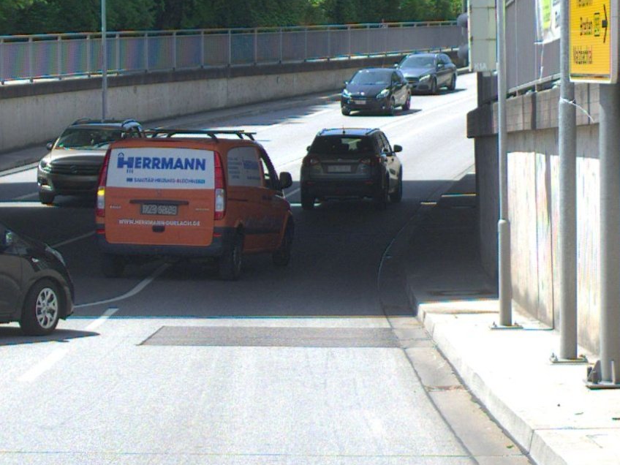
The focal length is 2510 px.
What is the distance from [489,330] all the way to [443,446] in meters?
8.01

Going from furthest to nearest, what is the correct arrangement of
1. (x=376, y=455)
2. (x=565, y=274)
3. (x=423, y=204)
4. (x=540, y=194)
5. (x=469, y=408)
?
(x=423, y=204) → (x=540, y=194) → (x=565, y=274) → (x=469, y=408) → (x=376, y=455)

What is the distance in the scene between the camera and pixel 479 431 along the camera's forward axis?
16.3 m

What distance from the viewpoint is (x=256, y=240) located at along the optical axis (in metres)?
33.5

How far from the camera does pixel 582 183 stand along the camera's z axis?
2219cm

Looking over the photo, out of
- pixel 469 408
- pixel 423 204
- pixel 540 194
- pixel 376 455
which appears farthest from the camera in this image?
pixel 423 204

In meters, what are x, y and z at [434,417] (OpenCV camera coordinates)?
(0.85, 1.25, 17.11)

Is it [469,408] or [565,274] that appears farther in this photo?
[565,274]

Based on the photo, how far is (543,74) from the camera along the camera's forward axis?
26.6 meters

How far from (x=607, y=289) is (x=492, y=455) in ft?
20.5

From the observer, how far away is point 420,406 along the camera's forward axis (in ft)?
58.7

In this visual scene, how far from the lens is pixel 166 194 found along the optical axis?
32792mm

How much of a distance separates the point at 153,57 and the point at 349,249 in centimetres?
3850

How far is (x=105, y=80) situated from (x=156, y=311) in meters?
46.0

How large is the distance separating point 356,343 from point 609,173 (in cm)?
430

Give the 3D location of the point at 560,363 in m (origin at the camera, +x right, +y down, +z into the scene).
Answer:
(1.97, 1.02, 19.75)

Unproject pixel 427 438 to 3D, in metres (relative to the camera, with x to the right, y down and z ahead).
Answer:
(0.73, 1.27, 15.62)

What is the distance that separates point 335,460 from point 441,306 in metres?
12.8

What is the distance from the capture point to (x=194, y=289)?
31.3 m

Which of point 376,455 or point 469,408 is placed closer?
point 376,455

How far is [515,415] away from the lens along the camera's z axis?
54.4 feet

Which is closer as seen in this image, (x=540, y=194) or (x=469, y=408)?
(x=469, y=408)

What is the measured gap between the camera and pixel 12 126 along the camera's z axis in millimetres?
65978
